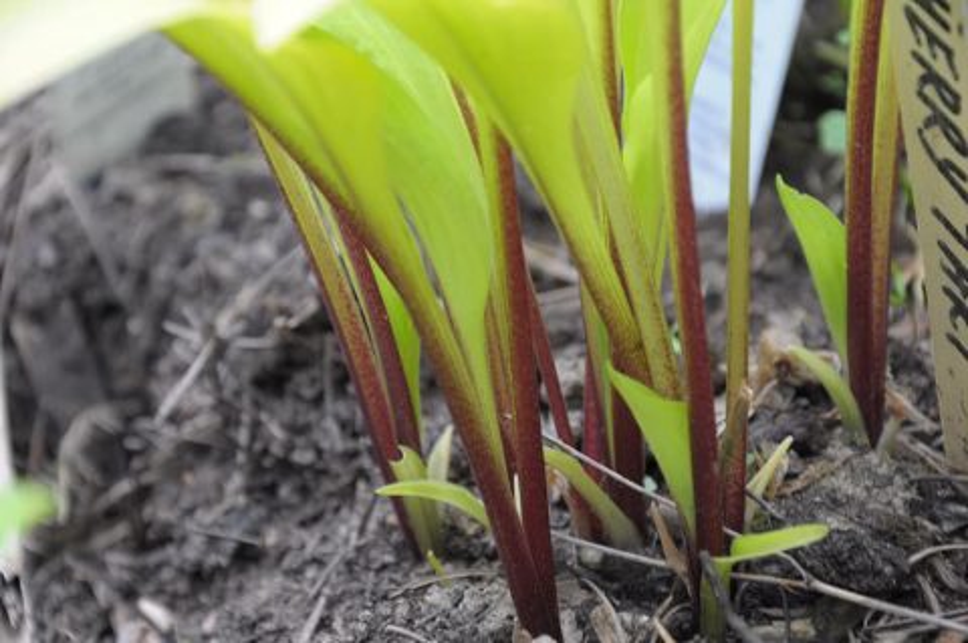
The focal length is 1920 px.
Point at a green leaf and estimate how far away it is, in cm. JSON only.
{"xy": [821, 256], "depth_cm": 37.0}
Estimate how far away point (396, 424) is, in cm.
38.5
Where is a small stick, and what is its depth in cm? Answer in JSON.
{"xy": [608, 472], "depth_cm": 34.9}
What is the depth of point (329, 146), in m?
0.29
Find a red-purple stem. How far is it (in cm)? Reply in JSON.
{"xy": [525, 383], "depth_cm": 32.9}
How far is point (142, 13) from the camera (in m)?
0.25
